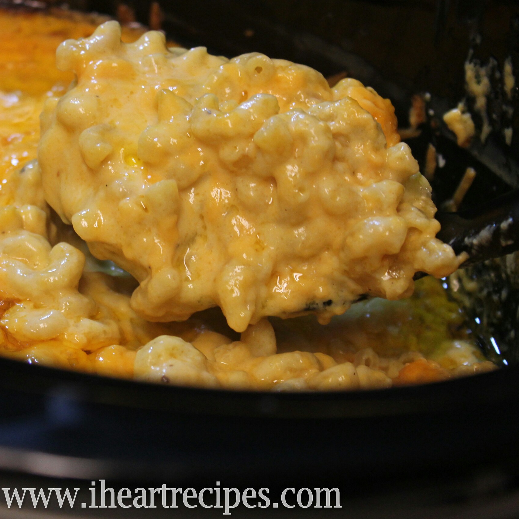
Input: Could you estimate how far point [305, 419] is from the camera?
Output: 18.8 centimeters
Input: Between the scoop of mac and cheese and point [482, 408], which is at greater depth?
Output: The scoop of mac and cheese
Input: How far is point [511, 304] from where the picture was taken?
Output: 31.2 centimeters
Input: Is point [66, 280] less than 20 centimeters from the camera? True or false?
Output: False
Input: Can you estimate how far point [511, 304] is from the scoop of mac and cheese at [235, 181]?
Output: 10.9 centimeters
